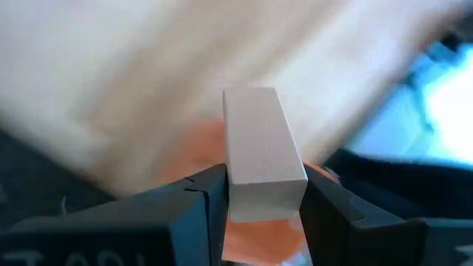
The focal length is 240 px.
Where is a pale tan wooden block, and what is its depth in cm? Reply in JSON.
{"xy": [267, 173], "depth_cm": 8.8}
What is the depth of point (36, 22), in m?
0.160
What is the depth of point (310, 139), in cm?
28.7
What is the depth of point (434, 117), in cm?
37.9
